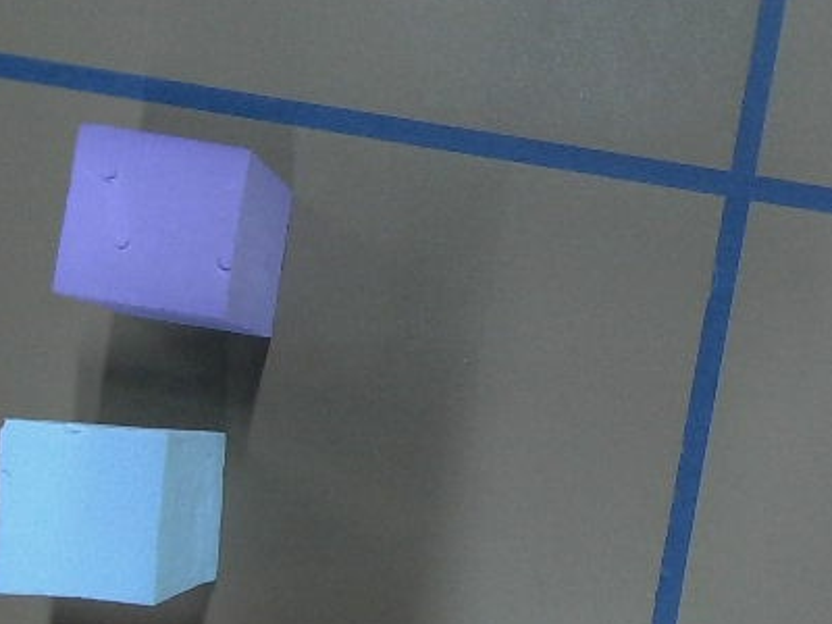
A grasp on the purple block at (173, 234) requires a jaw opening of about 3.2 in.
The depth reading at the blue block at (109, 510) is 12.3 in.
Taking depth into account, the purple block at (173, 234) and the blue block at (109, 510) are 3.8 in apart.
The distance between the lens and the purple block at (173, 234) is 13.0 in.
